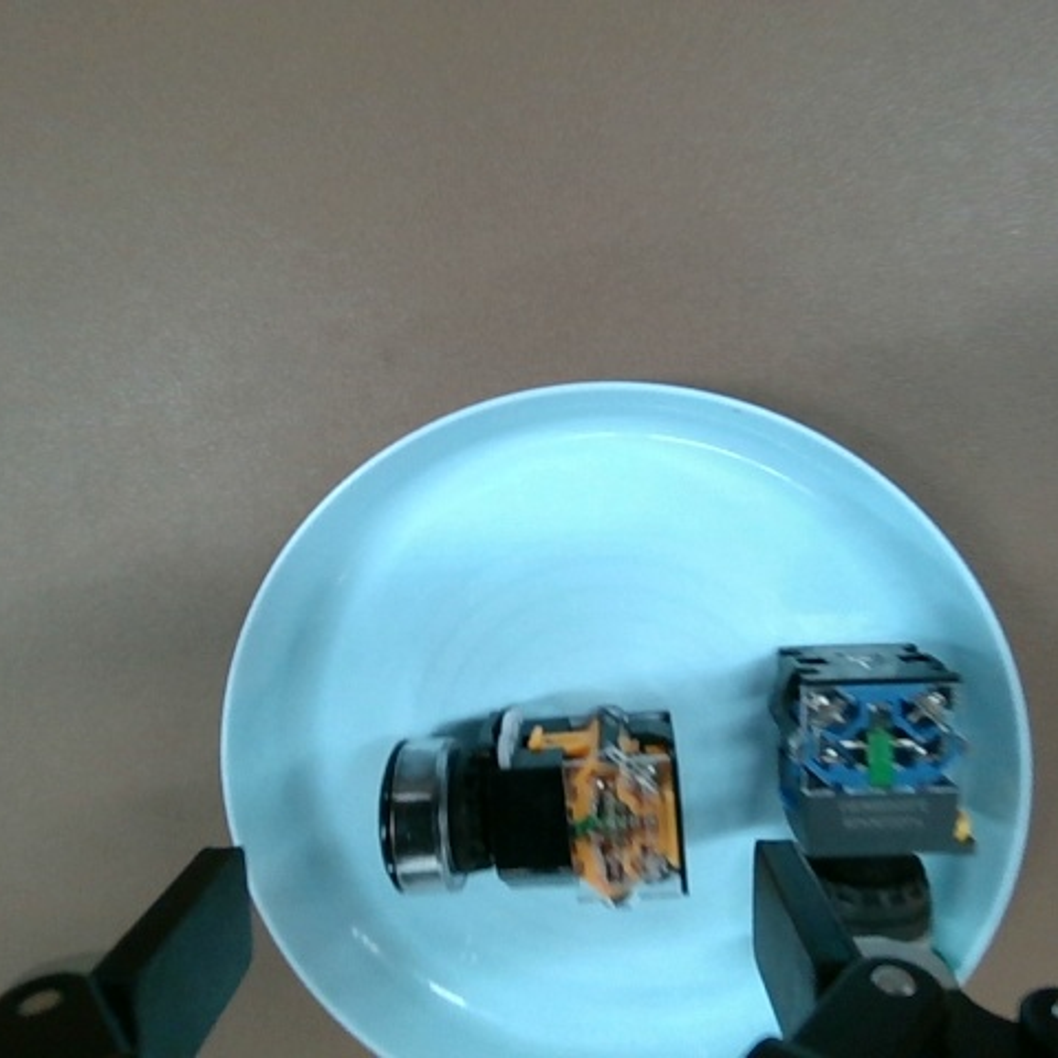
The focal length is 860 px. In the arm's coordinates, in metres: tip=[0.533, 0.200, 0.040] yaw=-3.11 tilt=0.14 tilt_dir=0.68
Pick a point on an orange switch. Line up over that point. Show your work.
Orange switch: at (576, 801)
Spot straight below the gripper: (523, 808)
Gap right in the picture ≈ 0.011 m
Gap up in the picture ≈ 0.002 m
Picture right, in the arm's axes = (cos(yaw), sin(yaw)) = (cos(-3.11), sin(-3.11)) = (-1.000, -0.032)
Picture up, in the arm's axes = (-sin(yaw), cos(yaw)) = (0.032, -1.000)
Move = gap right · picture right + gap up · picture up = 0.011 · (-1.000, -0.032) + 0.002 · (0.032, -1.000) = (-0.011, -0.002) m
New position = tip + move = (0.533, 0.200) + (-0.011, -0.002) = (0.522, 0.198) m
Distance to move = √((-0.011)² + (-0.002)²) = 0.011 m
Already lined up (within 0.02 m)? 0.011 < 0.02, so yes
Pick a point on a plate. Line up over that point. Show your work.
Plate: at (576, 532)
Spot straight below the gripper: (523, 808)
Gap right in the picture ≈ 0.010 m
Gap up in the picture ≈ 0.056 m
Picture right, in the arm's axes = (cos(yaw), sin(yaw)) = (cos(-3.11), sin(-3.11)) = (-1.000, -0.032)
Picture up, in the arm's axes = (-sin(yaw), cos(yaw)) = (0.032, -1.000)
Move = gap right · picture right + gap up · picture up = 0.010 · (-1.000, -0.032) + 0.056 · (0.032, -1.000) = (-0.008, -0.056) m
New position = tip + move = (0.533, 0.200) + (-0.008, -0.056) = (0.525, 0.144) m
Distance to move = √((-0.008)² + (-0.056)²) = 0.057 m
Already lined up (within 0.02 m)? 0.057 ≥ 0.02, so no
